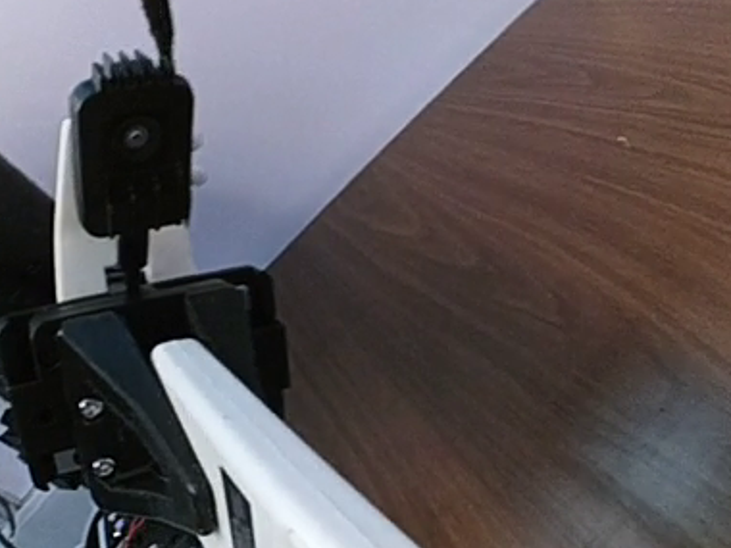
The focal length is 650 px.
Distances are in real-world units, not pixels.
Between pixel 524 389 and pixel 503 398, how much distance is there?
0.01 meters

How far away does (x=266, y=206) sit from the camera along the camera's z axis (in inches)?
26.65

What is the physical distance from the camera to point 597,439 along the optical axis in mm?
302

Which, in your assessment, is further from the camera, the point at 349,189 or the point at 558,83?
the point at 349,189

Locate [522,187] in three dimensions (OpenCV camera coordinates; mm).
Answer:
(116, -65, 474)

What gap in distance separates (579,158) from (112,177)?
360mm

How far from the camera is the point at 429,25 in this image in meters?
0.69

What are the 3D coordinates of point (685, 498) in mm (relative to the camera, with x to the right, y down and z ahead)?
(142, 95, 252)

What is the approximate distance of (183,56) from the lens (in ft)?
1.96

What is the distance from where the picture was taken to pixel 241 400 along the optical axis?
148 millimetres

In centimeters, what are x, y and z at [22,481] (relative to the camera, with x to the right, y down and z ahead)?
(-40.7, 24.2, 67.2)

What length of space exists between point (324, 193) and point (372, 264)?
0.18 m

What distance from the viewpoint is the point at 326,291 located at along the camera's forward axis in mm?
555

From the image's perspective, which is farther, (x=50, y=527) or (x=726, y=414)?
(x=50, y=527)

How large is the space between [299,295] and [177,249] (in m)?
0.36

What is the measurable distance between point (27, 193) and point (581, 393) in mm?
285

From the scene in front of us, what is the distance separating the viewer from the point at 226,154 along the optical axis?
64.5cm

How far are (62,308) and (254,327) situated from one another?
6.9cm

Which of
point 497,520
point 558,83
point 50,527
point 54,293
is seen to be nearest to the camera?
point 54,293

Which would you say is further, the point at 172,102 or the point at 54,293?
the point at 54,293

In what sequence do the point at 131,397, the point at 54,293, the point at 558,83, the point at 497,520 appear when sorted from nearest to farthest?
the point at 131,397 → the point at 54,293 → the point at 497,520 → the point at 558,83

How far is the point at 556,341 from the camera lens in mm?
361

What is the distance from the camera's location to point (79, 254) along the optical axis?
0.677ft
